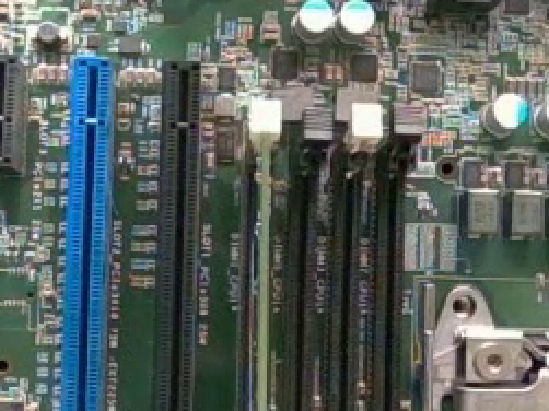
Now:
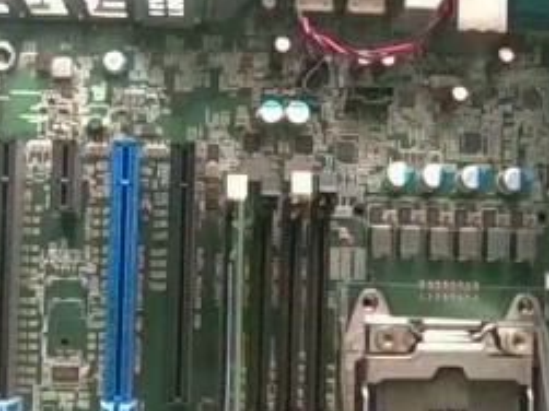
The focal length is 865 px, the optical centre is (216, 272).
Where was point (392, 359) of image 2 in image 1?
[500, 393]
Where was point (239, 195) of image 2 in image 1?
[270, 132]
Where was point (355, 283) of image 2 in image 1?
[441, 276]
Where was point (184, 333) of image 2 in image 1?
[183, 353]
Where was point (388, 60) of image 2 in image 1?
out of view
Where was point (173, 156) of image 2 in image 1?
[167, 83]
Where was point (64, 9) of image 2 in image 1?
out of view
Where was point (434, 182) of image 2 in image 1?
out of view
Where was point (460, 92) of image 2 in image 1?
out of view
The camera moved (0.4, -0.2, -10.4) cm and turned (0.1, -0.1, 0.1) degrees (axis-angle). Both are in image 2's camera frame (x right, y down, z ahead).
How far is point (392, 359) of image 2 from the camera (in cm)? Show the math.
Match in image 1: (500, 393)
Lens distortion: small
Without the rotation = (500, 393) rotated by (-0.1, 0.1, -0.1) degrees = (502, 394)
Shift in x = 502 − 392 = 110 px
Pixels from centre = 502 − 216 = 286 px
Depth = (focal length × move right − pixels from centre × move ahead) / shift = (865 × 0.4 − 286 × (-10.4)) / 110 = (346 − (-2974.4)) / 110 = 3320.4 / 110 = 30.2 cm
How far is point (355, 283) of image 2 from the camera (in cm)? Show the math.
Match in image 1: (441, 276)
Lens distortion: small
Without the rotation = (441, 276) rotated by (-0.1, 0.1, -0.1) degrees = (443, 277)
Shift in x = 443 − 355 = 88 px
Pixels from centre = 443 − 216 = 227 px
Depth = (focal length × move right − pixels from centre × move ahead) / shift = (865 × 0.4 − 227 × (-10.4)) / 88 = (346 − (-2360.8)) / 88 = 2706.8 / 88 = 30.8 cm
